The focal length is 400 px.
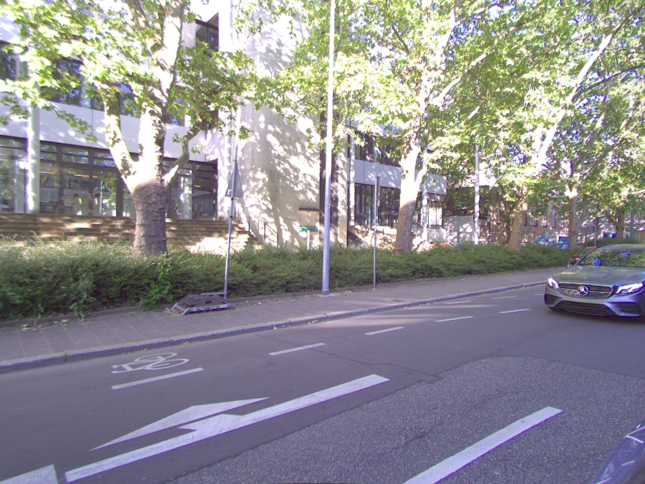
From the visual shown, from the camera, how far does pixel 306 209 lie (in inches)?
808

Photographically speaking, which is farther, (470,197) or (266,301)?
(470,197)

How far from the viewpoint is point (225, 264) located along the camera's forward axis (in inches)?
371

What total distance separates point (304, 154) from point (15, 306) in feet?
50.6

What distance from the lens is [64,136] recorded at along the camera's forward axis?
17.7 metres

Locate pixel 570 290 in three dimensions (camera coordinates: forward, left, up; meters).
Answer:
(8.27, -5.07, -0.95)

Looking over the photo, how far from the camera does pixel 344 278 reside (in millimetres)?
11404

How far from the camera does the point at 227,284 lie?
900 centimetres

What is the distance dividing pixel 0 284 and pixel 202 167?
21669 mm

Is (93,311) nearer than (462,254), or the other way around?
(93,311)

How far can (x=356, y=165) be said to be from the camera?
29.6 meters

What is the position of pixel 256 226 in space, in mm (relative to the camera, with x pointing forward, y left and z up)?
(18988, 3149, 705)

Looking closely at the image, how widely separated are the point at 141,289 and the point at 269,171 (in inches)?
475

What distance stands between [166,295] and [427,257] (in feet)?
29.8

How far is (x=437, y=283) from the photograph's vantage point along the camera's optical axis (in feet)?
43.2

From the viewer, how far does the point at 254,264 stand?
417 inches

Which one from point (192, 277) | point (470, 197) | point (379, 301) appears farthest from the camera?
point (470, 197)

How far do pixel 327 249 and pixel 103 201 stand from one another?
15.5 metres

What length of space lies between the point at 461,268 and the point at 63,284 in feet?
42.3

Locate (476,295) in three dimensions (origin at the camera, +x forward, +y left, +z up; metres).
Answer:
(11.58, -4.44, -1.48)

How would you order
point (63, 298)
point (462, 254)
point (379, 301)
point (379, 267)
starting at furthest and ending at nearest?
point (462, 254), point (379, 267), point (379, 301), point (63, 298)

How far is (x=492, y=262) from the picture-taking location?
55.5ft

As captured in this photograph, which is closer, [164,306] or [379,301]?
[164,306]
